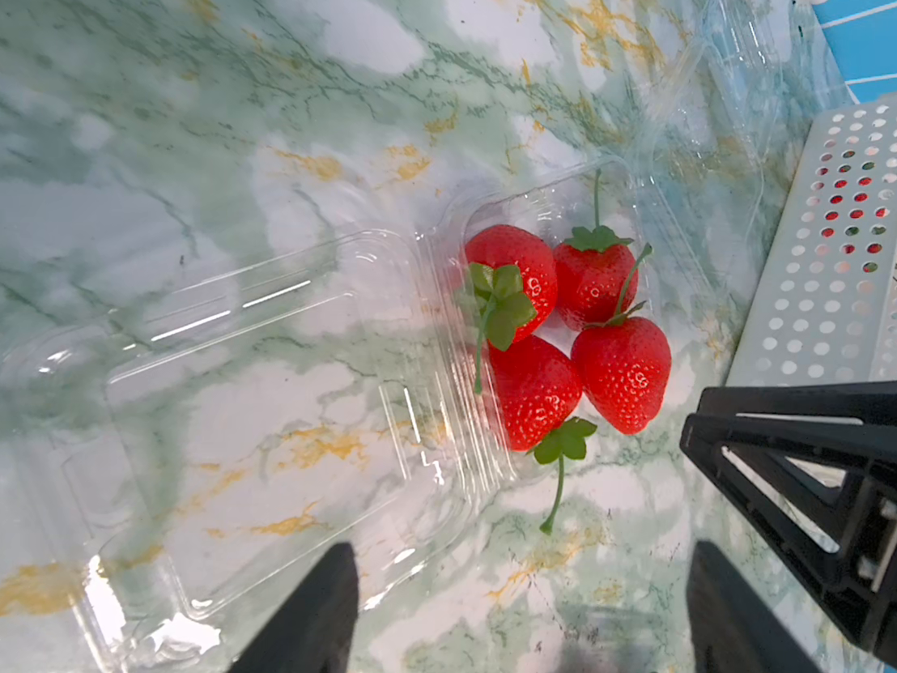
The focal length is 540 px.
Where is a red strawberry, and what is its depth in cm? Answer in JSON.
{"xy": [499, 247], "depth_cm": 19.3}
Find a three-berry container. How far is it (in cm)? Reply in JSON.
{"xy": [257, 416], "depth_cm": 16.0}
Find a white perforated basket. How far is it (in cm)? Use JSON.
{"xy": [851, 315], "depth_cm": 33.4}
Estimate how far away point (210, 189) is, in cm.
15.1
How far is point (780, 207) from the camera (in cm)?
42.2
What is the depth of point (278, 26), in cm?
16.4
